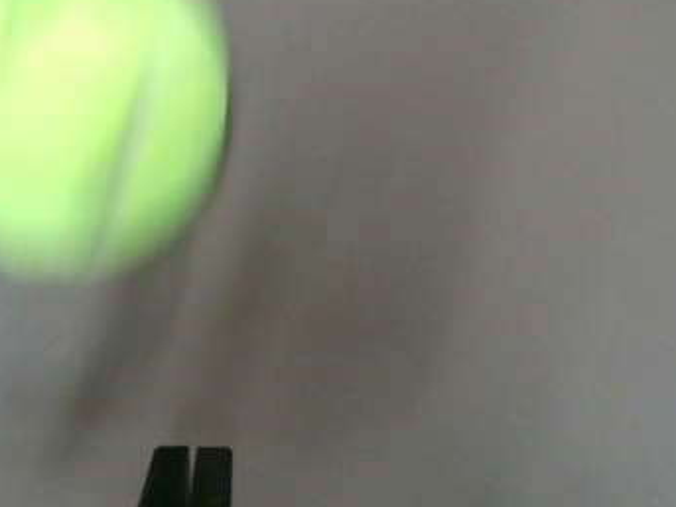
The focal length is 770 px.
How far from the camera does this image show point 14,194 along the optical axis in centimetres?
16.4

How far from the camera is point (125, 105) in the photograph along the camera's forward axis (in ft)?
0.55

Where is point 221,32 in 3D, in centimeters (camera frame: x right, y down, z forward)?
(-2.9, -5.5, 18.4)

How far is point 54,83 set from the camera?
0.16 meters

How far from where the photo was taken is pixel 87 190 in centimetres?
16.9

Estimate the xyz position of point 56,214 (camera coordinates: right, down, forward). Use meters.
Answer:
(-0.064, -0.009, 0.168)

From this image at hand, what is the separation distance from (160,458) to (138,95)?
0.261 feet

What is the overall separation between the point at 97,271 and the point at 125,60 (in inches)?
1.99

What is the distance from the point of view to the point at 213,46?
180mm

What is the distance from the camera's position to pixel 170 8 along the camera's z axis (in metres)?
0.17

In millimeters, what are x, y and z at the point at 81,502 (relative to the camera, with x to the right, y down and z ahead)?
(-61, 59, 180)

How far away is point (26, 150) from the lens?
0.16 metres

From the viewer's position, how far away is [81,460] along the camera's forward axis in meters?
0.18

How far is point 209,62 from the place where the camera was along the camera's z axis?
0.581 feet
